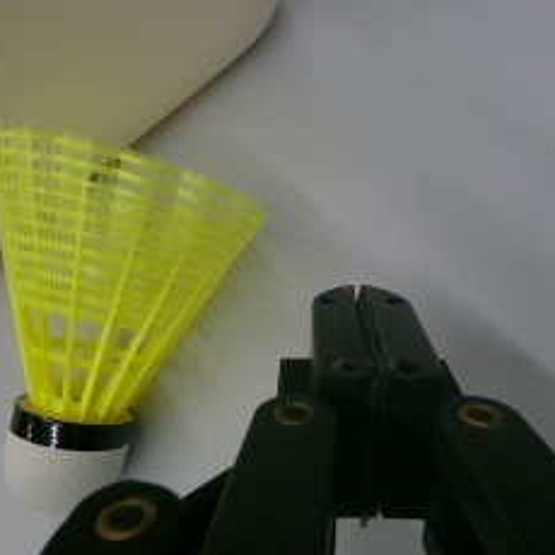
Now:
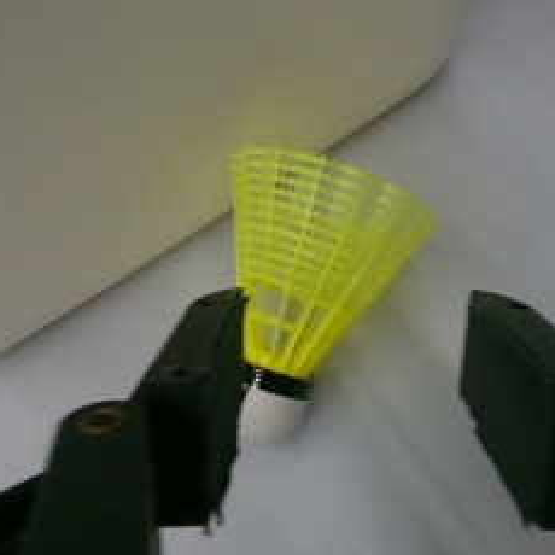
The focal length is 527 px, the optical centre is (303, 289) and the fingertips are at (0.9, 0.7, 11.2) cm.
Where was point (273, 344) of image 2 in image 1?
[66, 386]
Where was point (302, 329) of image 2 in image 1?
[101, 363]
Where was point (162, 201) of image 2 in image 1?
out of view
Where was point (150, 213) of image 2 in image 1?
out of view
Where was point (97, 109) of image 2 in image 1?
out of view
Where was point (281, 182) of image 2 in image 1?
[40, 177]
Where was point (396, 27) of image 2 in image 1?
out of view
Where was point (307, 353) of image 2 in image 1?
[114, 391]
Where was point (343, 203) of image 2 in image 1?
[128, 202]
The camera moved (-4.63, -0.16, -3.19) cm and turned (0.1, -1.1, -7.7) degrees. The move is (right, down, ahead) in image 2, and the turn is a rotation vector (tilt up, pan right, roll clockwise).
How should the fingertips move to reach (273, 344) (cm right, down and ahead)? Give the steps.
Match in image 1: (66, 386)
Lens distortion: small
With the camera's turn undone = (66, 386) rotated by (-0.1, 1.1, 7.7) degrees = (67, 354)
Parallax in x = 67 - 273 = -206 px
Pixels from centre = 67 - 303 = -236 px
Depth = (focal length * move right - pixels from centre * move ahead) / parallax = (527 * (-4.63) - (-236) * (-3.19)) / (-206) = (-2440.01 - 752.84) / (-206) = -3192.85 / (-206) = 15.5 cm
Right of the camera = (x - centre x) * depth / focal length = (273 - 303) * 15.5 / 527 = -0.9 cm
Down from the camera = (y - centre y) * depth / focal length = (344 - 289) * 15.5 / 527 = 1.6 cm
Offset = (right, down, depth) - fingertips = (-0.9, 1.6, 15.5) - (0.9, 0.7, 11.2) = (-1.8, 0.9, 4.3) cm
Between the fingers? no
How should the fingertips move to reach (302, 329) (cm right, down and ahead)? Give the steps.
Match in image 1: (101, 363)
Lens distortion: small
With the camera's turn undone = (101, 363) rotated by (-0.1, 1.1, 7.7) degrees = (104, 337)
Parallax in x = 104 - 302 = -198 px
Pixels from centre = 104 - 303 = -199 px
Depth = (focal length * move right - pixels from centre * move ahead) / parallax = (527 * (-4.63) - (-199) * (-3.19)) / (-198) = (-2440.01 - 634.81) / (-198) = -3074.82 / (-198) = 15.5 cm
Right of the camera = (x - centre x) * depth / focal length = (302 - 303) * 15.5 / 527 = 0.0 cm
Down from the camera = (y - centre y) * depth / focal length = (329 - 289) * 15.5 / 527 = 1.2 cm
Offset = (right, down, depth) - fingertips = (0.0, 1.2, 15.5) - (0.9, 0.7, 11.2) = (-0.9, 0.5, 4.3) cm
Between the fingers? no
